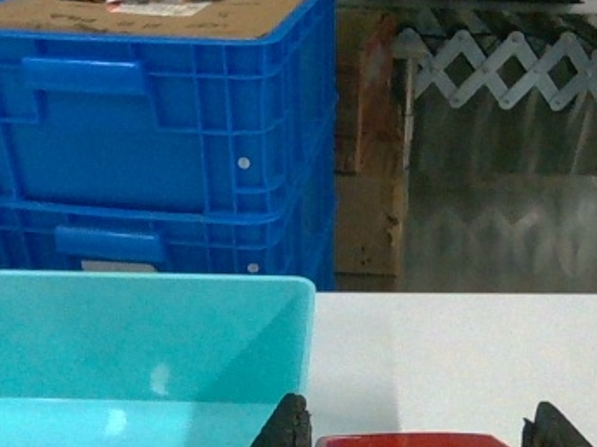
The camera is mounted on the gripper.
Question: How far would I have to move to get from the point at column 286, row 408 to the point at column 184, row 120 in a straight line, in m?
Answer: About 0.542 m apart.

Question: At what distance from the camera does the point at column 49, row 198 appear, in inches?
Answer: 26.6 in or so.

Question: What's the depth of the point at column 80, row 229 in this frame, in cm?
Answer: The point at column 80, row 229 sits about 66.6 cm away.

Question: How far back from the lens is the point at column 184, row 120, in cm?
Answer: Approximately 61.3 cm.

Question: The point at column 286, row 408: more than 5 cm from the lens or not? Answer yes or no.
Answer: Yes

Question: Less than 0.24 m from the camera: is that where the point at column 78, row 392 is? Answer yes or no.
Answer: No

